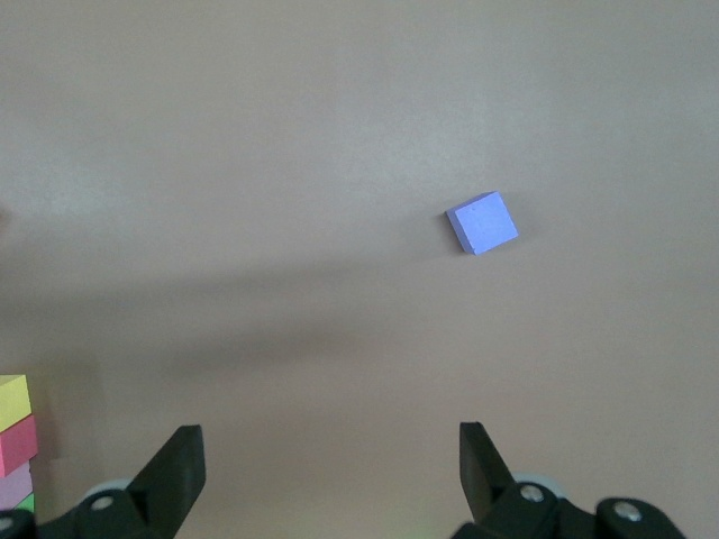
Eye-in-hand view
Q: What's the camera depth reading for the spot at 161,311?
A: 61.0 centimetres
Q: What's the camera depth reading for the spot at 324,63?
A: 55.8 centimetres
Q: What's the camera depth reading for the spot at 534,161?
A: 57.6 centimetres
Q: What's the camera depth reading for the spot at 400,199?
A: 58.4 centimetres
